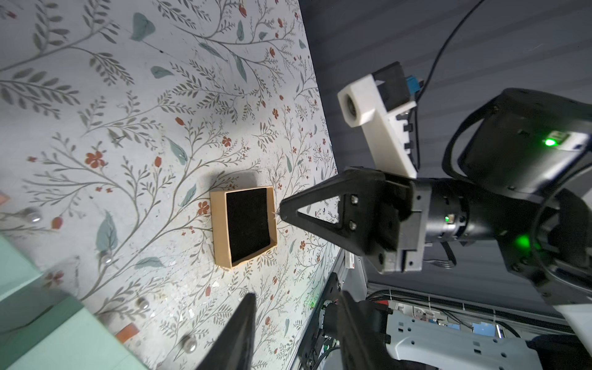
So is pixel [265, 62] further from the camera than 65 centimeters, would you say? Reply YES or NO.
NO
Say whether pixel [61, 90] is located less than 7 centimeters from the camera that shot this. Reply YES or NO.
NO
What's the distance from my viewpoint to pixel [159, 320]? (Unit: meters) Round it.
0.21 meters
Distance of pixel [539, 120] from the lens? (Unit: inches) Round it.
5 inches
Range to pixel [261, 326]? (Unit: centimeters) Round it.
32 centimeters
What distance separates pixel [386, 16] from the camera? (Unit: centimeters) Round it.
44 centimeters
